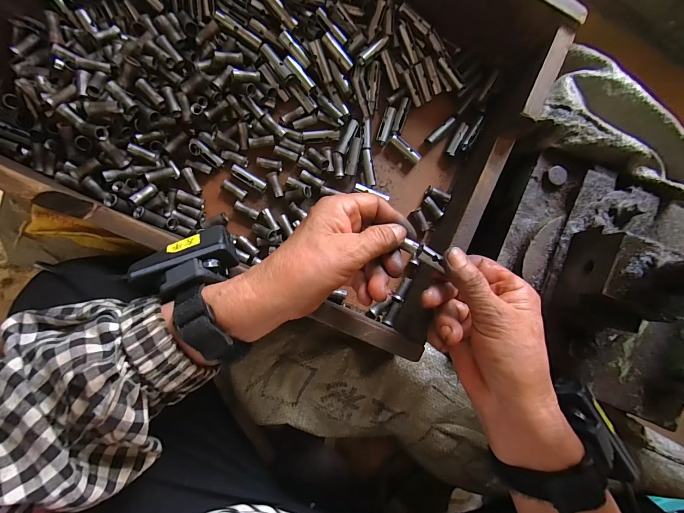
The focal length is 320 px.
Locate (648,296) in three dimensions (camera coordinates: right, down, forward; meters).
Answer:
(0.226, 0.029, 0.236)

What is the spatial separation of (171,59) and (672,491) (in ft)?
2.008

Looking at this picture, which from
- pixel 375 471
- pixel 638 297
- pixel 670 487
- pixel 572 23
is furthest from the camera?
pixel 375 471

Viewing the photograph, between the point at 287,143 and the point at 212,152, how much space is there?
0.237 feet

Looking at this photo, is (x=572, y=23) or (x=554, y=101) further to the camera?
(x=554, y=101)

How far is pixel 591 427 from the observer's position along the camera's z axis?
0.225 metres

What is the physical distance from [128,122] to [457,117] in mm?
314

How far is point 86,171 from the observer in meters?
0.274

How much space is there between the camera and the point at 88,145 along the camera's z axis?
0.884 ft

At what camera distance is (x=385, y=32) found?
1.025 feet

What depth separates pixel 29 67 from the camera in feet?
0.909

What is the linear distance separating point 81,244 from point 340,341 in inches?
11.57

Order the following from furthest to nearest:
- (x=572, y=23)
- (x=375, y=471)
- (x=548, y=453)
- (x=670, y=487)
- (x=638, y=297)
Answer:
(x=375, y=471) → (x=670, y=487) → (x=572, y=23) → (x=638, y=297) → (x=548, y=453)

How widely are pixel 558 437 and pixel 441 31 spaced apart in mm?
375

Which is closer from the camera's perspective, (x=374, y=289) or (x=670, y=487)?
(x=374, y=289)

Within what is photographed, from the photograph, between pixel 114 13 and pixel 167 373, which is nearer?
pixel 167 373

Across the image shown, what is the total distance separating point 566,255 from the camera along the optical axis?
29.3 centimetres

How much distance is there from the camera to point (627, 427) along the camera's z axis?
0.335 meters

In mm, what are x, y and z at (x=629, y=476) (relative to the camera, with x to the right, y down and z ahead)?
(204, 157, 229)

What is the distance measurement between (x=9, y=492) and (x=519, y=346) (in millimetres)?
312

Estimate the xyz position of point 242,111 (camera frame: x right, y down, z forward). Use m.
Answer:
(-0.095, -0.138, 0.305)

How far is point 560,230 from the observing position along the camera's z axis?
0.996 ft

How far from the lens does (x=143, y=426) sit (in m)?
0.205
